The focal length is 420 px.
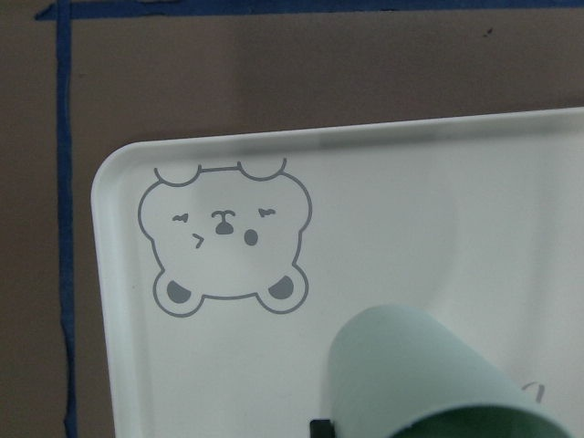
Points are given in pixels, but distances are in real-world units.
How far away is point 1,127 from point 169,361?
6.95 inches

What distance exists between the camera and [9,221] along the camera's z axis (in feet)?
0.860

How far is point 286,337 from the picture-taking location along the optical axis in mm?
249

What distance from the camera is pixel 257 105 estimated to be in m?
0.239

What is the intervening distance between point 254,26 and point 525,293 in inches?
8.29

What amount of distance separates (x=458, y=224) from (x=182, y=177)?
0.158m

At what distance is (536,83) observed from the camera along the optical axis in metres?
0.222

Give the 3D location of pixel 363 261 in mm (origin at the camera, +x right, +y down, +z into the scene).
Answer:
(40, 25, 240)

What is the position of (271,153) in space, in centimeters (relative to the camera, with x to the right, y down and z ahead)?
(-1.2, -3.6, 24.0)

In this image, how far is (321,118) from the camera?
0.774 ft

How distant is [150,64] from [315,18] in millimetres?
98

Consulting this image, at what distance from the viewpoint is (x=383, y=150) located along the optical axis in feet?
0.765

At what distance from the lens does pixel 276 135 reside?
235 millimetres

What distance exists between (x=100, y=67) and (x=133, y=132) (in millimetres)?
43

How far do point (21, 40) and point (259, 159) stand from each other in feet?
0.530

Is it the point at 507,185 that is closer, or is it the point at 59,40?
the point at 507,185

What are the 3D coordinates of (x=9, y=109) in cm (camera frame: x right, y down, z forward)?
(-17.3, -6.6, 25.6)

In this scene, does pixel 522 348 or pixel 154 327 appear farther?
pixel 154 327

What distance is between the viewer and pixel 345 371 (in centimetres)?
17.2

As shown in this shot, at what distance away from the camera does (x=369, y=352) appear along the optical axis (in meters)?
0.177

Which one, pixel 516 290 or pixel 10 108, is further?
pixel 10 108
